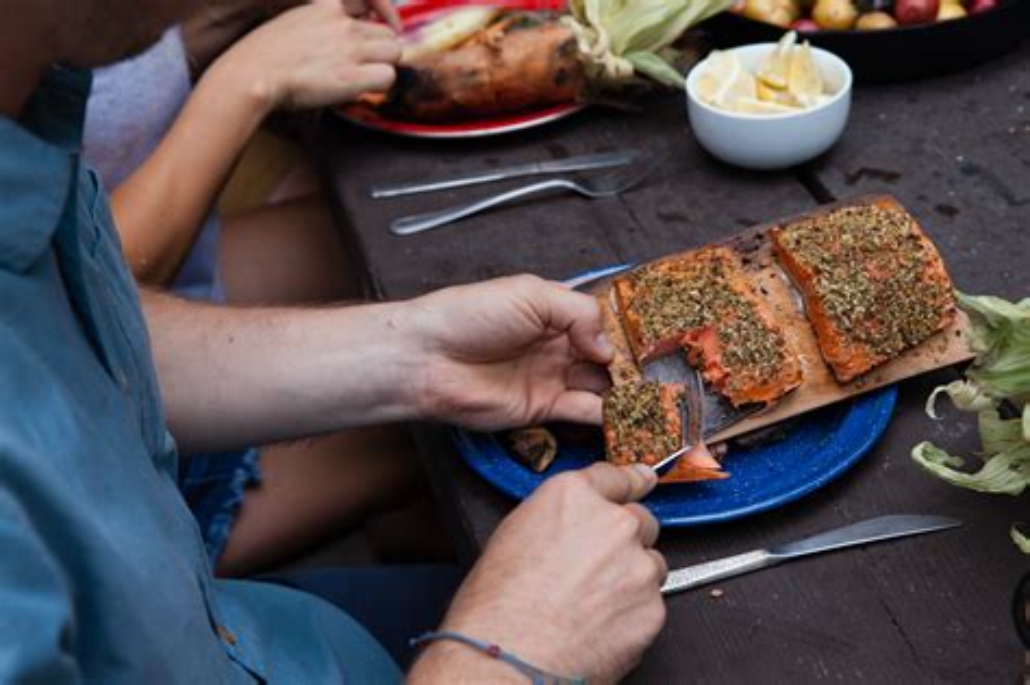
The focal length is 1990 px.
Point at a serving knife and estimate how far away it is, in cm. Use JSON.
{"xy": [807, 549], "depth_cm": 112.4}
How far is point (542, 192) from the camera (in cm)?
147.8
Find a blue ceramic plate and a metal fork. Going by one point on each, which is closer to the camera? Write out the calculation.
Blue ceramic plate: pixel (746, 470), depth ~ 118.5 cm
Metal fork: pixel (531, 190), depth ~ 146.8 cm
Compare the depths: 118.5 < 146.8
Closer to the camera: blue ceramic plate
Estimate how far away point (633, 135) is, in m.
1.536
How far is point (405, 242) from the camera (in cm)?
144.5
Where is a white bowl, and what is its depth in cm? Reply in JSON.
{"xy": [779, 127], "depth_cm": 141.1}
